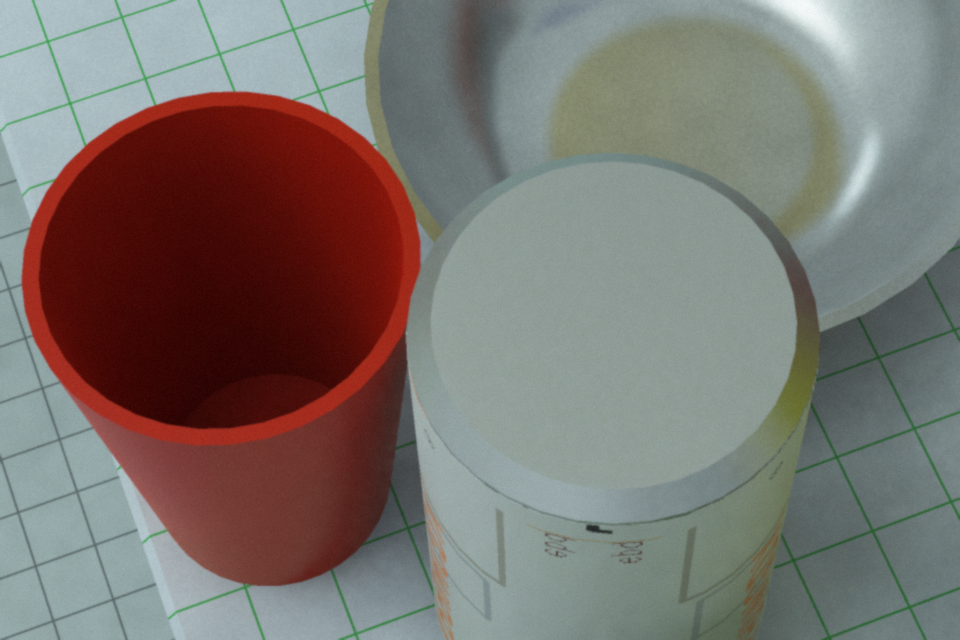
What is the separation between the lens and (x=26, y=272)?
44.1 cm

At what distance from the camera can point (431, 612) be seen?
0.511 m

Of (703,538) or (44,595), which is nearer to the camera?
(703,538)

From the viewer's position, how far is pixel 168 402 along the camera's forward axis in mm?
516

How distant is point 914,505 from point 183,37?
193mm

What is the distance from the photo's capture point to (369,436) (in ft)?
1.505

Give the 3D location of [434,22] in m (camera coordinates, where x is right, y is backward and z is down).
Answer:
(-0.010, -0.549, -0.064)

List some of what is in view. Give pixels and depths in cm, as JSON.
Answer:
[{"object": "can", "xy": [608, 404], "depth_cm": 39.7}]

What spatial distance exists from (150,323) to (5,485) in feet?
2.347

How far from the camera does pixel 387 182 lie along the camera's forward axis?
447 millimetres

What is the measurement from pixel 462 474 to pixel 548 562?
0.023m

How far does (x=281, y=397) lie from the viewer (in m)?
0.529

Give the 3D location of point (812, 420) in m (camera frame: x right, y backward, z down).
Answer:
(0.069, -0.528, 0.021)

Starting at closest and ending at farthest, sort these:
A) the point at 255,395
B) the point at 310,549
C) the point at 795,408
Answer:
the point at 795,408 → the point at 310,549 → the point at 255,395

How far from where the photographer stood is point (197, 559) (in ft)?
1.676

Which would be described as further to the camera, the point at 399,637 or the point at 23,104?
the point at 23,104

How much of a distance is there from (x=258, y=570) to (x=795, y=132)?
15.3 centimetres

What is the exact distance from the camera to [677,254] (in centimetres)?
40.8
